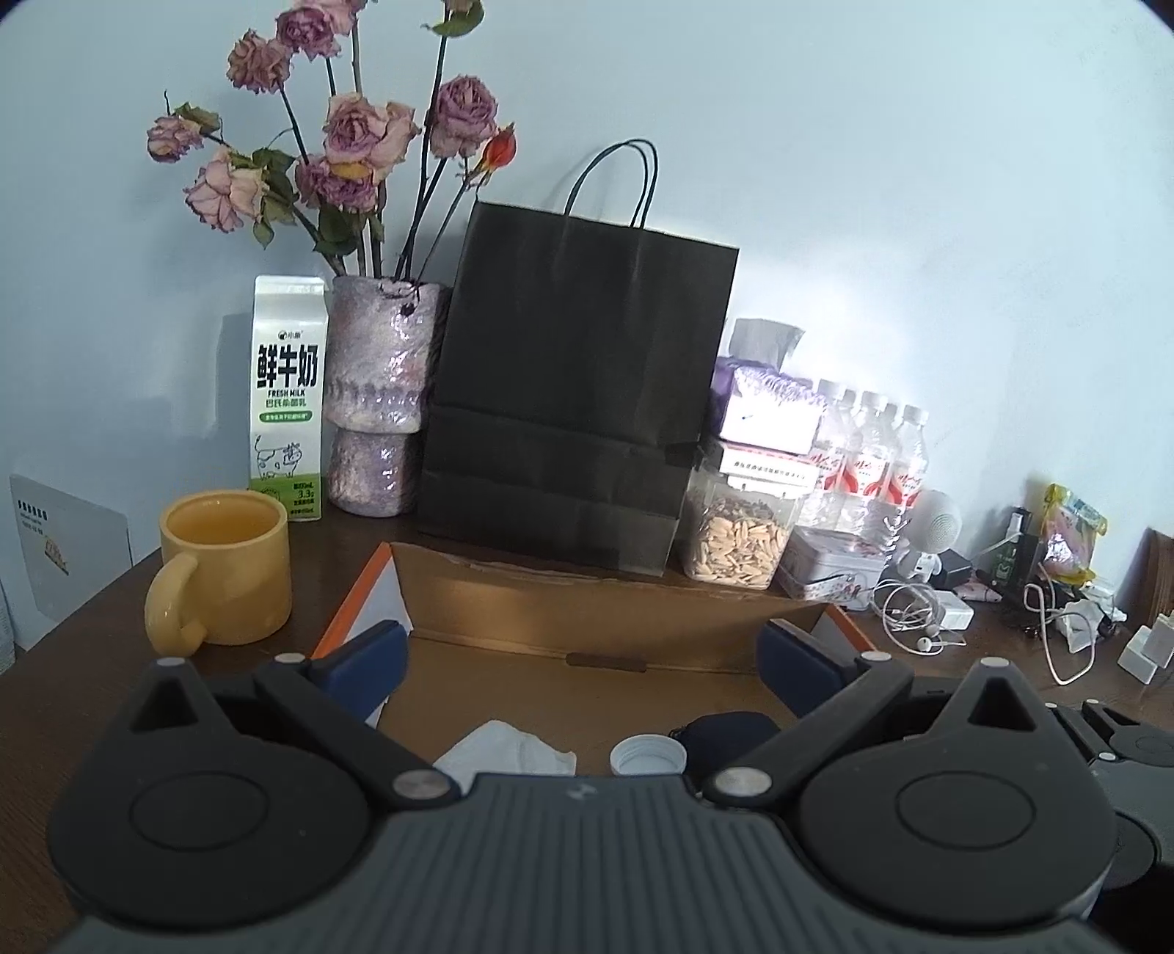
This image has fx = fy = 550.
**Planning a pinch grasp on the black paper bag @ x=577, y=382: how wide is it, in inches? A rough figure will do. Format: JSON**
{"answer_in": 10}

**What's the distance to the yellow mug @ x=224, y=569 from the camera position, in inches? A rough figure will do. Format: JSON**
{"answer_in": 11}

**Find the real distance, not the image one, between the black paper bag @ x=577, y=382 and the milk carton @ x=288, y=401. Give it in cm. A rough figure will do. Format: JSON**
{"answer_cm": 27}

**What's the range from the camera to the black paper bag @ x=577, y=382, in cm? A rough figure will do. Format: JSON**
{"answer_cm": 50}

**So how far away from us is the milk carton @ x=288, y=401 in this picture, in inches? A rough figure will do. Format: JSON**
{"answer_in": 18}

